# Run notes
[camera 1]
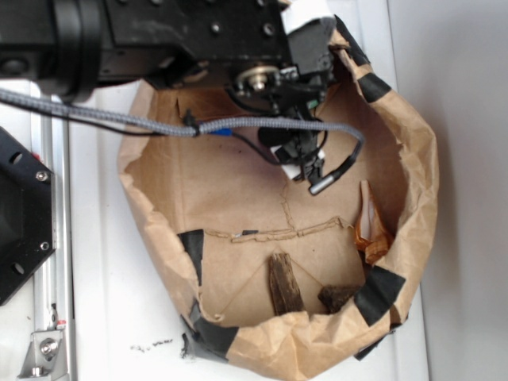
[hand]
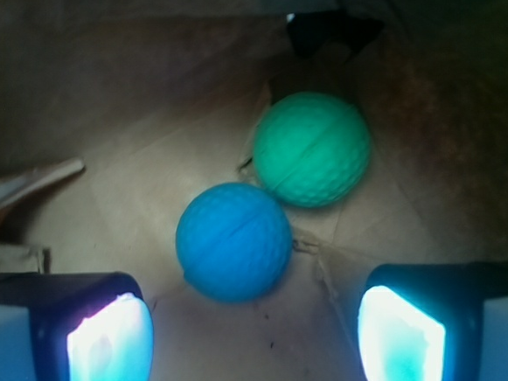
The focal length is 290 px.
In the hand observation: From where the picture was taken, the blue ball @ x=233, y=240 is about 3.4 inches away.
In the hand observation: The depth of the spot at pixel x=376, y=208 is 4.8 inches.
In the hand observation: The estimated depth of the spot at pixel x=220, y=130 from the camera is 5.0 inches.
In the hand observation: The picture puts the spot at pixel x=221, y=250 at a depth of 3.4 inches.
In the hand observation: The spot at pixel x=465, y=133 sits 4.0 inches from the camera.
